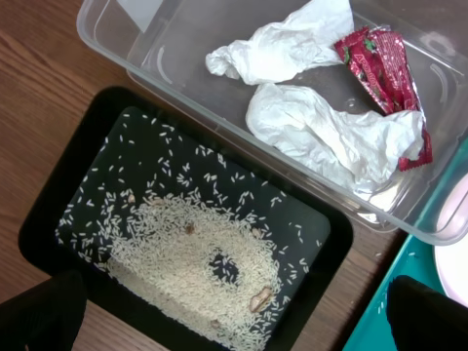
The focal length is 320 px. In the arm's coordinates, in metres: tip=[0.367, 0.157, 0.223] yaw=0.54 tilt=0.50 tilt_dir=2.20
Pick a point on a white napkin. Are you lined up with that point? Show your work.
White napkin: pixel (288, 48)
Going straight down, the gripper lands at: (247, 219)
Error right in the image ≈ 0.036 m
Error up in the image ≈ 0.160 m
Image right, in the arm's axes = (cos(yaw), sin(yaw)) = (cos(0.54), sin(0.54)) = (0.858, 0.514)
Image up, in the arm's axes = (-sin(yaw), cos(yaw)) = (-0.514, 0.858)
Move = error right × image right + error up × image up = 0.036 × (0.858, 0.514) + 0.160 × (-0.514, 0.858) = (-0.051, 0.156) m
New position = tip + move = (0.367, 0.157) + (-0.051, 0.156) = (0.316, 0.313) m
Length of the move = √((-0.051)² + 0.156²) = 0.164 m
Lined up (within 0.02 m)? 0.164 ≥ 0.02, so no
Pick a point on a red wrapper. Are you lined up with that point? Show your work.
Red wrapper: pixel (371, 52)
Going straight down, the gripper lands at: (247, 219)
Error right in the image ≈ 0.110 m
Error up in the image ≈ 0.154 m
Image right, in the arm's axes = (cos(yaw), sin(yaw)) = (cos(0.54), sin(0.54)) = (0.858, 0.514)
Image up, in the arm's axes = (-sin(yaw), cos(yaw)) = (-0.514, 0.858)
Move = error right × image right + error up × image up = 0.110 × (0.858, 0.514) + 0.154 × (-0.514, 0.858) = (0.015, 0.189) m
New position = tip + move = (0.367, 0.157) + (0.015, 0.189) = (0.382, 0.346) m
Length of the move = √(0.015² + 0.189²) = 0.190 m
Lined up (within 0.02 m)? 0.190 ≥ 0.02, so no
